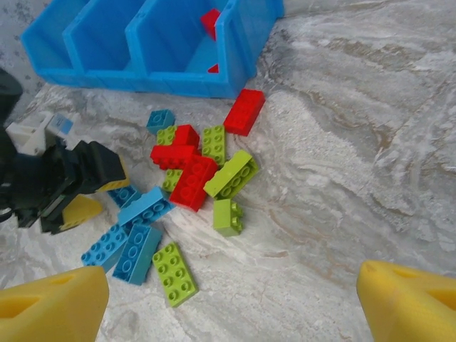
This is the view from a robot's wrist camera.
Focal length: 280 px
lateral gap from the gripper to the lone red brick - 2.1 cm to the right
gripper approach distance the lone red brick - 29.5 cm
